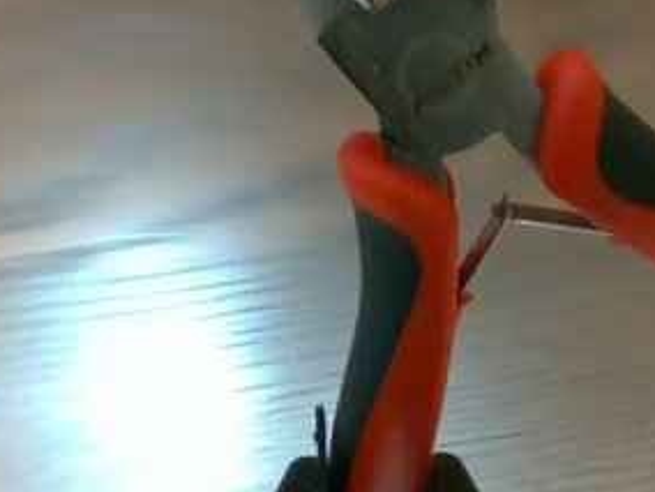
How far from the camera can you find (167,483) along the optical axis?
0.233 meters

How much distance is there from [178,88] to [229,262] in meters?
0.047

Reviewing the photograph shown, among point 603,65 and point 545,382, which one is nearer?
point 603,65

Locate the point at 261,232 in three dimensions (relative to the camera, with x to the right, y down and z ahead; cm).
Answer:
(-1.7, -0.4, 20.0)

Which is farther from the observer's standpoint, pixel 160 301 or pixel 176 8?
pixel 160 301

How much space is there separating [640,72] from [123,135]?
13.0 cm

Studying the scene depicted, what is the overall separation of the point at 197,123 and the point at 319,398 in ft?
0.283

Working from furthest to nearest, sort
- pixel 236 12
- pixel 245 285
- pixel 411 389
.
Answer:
pixel 245 285
pixel 236 12
pixel 411 389

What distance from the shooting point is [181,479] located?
0.762 feet

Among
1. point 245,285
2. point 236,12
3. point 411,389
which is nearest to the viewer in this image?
point 411,389

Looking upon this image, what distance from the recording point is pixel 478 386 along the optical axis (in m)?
0.217

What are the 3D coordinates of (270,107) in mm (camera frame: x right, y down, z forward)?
(-14, -34, 187)

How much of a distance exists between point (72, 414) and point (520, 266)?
136 millimetres

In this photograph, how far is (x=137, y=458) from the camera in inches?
9.05

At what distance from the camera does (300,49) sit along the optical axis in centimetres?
18.2

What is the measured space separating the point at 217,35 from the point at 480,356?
112 millimetres

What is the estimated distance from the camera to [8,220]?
0.660ft

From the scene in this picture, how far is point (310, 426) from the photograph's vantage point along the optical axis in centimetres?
22.3

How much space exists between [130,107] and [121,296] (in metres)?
0.053

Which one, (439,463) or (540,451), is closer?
(439,463)

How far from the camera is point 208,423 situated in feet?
0.736

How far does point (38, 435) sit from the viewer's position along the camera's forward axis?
22.8 cm

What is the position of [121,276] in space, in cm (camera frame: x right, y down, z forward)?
(-5.6, 0.8, 20.6)
